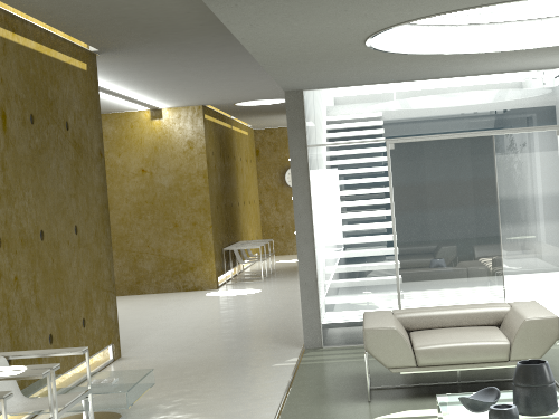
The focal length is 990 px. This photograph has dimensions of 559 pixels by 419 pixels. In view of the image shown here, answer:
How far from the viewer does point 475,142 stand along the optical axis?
33.2 feet

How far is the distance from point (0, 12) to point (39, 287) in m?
2.28

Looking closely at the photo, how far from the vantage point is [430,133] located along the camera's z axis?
10211mm

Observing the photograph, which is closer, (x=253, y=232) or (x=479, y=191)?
(x=479, y=191)

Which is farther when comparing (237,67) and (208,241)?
(208,241)

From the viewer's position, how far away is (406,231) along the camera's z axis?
10219 mm

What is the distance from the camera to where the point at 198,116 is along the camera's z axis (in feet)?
57.8

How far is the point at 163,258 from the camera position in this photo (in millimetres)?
17749

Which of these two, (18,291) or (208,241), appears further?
(208,241)

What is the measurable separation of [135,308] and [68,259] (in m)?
6.41

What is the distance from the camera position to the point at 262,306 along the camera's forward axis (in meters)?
14.5

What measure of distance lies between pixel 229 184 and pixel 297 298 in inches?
223

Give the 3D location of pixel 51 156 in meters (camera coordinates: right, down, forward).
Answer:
(-2.05, -0.47, 8.96)

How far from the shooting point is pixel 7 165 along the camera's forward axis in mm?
7828

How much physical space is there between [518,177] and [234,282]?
376 inches

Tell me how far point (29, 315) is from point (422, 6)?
416 centimetres

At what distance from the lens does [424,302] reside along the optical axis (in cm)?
1022

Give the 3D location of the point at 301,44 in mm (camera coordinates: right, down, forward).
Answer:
(155, -1175, 7053)

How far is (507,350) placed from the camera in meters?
7.46

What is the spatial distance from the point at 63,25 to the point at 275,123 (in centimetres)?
1524

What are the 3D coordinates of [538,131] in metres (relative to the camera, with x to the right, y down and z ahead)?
(2.62, -0.79, 10.06)

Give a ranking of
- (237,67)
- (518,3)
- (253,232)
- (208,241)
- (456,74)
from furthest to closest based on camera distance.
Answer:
(253,232)
(208,241)
(237,67)
(456,74)
(518,3)

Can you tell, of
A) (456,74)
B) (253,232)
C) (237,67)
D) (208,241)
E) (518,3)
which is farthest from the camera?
(253,232)
